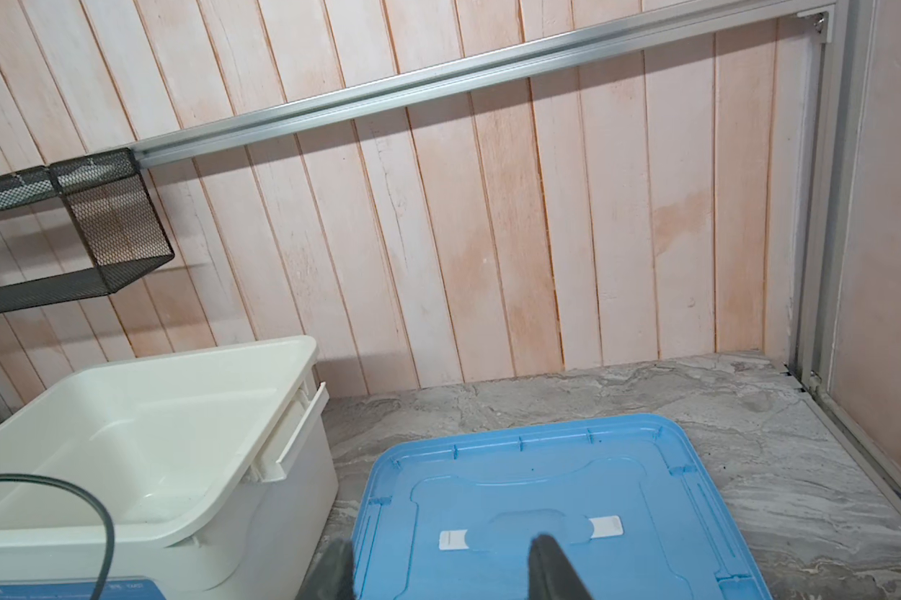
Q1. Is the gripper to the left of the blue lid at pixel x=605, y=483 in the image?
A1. Yes.

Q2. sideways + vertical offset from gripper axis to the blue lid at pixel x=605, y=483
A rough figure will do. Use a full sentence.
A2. The alignment correction needed for the blue lid at pixel x=605, y=483 in the end effector's frame is 0.17 meters right and 0.28 meters down.

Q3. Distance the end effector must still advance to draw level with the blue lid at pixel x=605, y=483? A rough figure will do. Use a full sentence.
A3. In the gripper's forward direction, the gap from the tips to the blue lid at pixel x=605, y=483 measures 0.28 meters.

